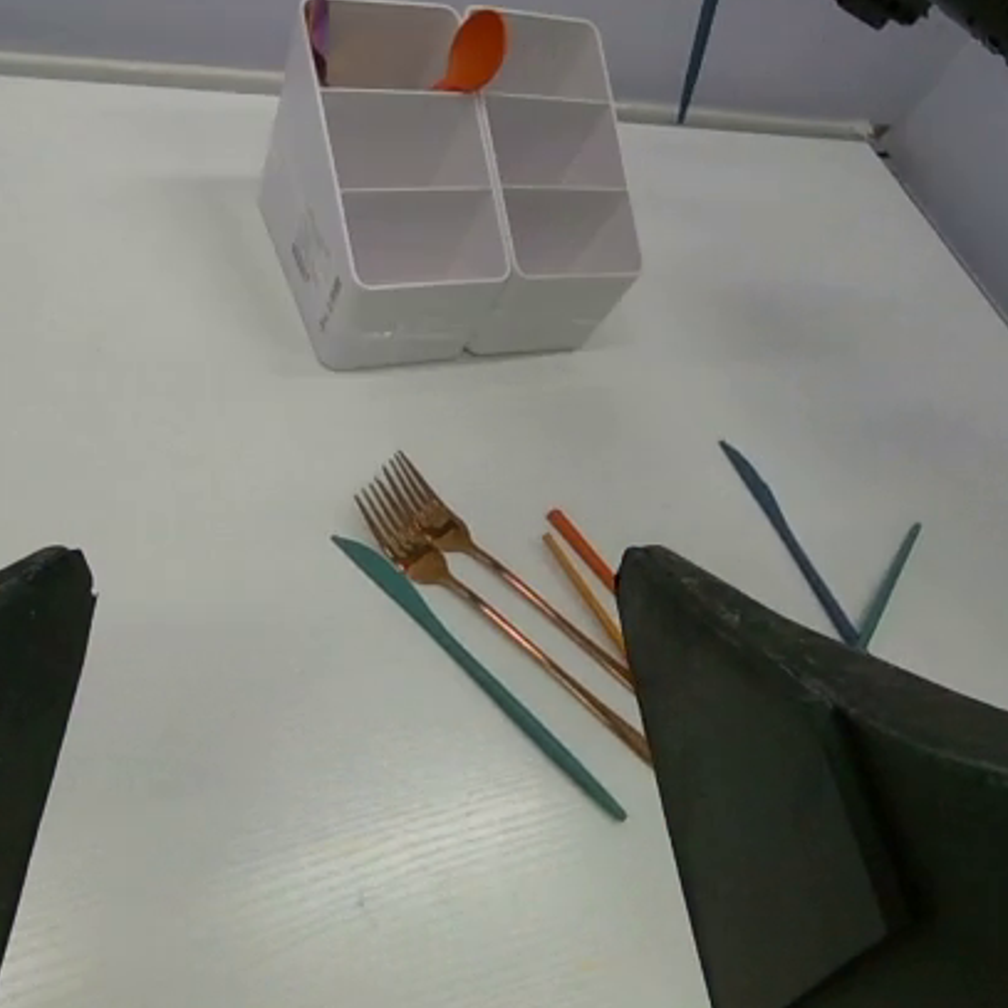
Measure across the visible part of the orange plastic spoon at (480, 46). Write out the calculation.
Real size ≈ 4.2 cm
Edge pixels: (462, 92), (493, 14)
Size in the image = sqrt((493 - 462)^2 + (92 - 14)^2) = 84 px
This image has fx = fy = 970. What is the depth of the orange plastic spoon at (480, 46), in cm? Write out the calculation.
Depth = focal length * real size / size in the image = 970 * 4.2 / 84 = 48.5 cm
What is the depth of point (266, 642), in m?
0.440
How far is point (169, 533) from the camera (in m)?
0.455
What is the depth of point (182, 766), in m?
0.398
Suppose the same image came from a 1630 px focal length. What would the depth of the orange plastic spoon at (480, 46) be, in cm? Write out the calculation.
Depth = focal length * real size / size in the image = 1630 * 4.2 / 84 = 81.5 cm
